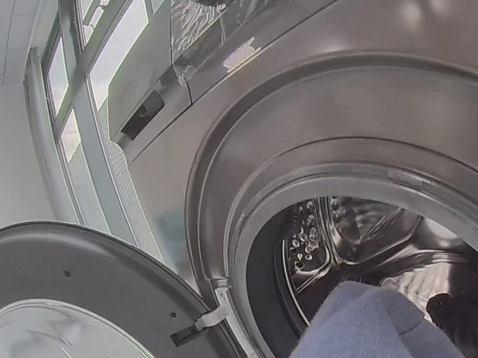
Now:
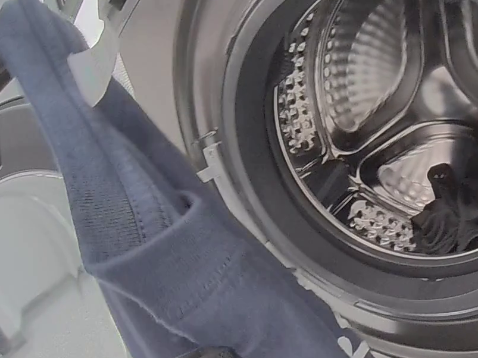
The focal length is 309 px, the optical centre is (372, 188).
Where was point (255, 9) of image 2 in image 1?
[265, 199]
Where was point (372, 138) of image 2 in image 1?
[375, 254]
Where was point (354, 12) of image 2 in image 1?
hidden
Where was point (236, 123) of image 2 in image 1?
[247, 283]
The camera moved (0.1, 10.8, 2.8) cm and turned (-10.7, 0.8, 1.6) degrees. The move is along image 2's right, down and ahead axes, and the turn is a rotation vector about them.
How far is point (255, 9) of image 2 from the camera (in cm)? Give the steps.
In image 1: (265, 199)
Lens distortion: too large to triangulate
Depth by eye ~ 21.4 cm
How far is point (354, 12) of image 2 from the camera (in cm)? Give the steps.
In image 1: hidden, so can't triangulate
Depth by eye ~ 49.3 cm
